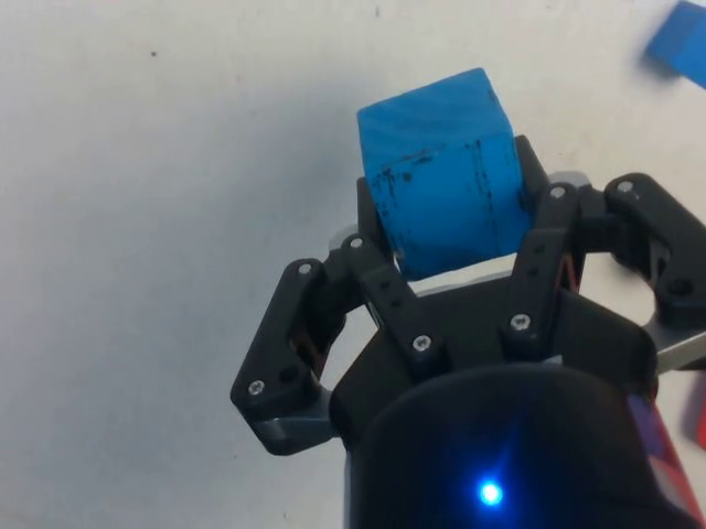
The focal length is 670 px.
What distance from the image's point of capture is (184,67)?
344mm

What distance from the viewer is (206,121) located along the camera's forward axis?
358 mm

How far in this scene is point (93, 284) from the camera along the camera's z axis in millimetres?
408

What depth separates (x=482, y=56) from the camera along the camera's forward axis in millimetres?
344

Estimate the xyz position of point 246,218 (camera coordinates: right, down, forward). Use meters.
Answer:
(-0.063, -0.033, 0.388)

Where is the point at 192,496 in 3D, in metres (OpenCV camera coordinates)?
(-0.121, 0.165, 0.504)

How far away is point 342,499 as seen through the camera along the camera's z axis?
0.51 meters

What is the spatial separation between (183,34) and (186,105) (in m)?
0.04

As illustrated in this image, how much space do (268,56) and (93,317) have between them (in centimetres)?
19.8

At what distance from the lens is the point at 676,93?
1.172 ft

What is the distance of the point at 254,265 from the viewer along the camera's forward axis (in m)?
0.40

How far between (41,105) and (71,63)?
29 mm

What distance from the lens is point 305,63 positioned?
1.127 feet

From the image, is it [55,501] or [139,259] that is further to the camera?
[55,501]

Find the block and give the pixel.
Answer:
(444, 172)

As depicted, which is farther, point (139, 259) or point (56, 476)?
point (56, 476)

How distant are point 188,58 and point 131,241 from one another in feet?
0.37
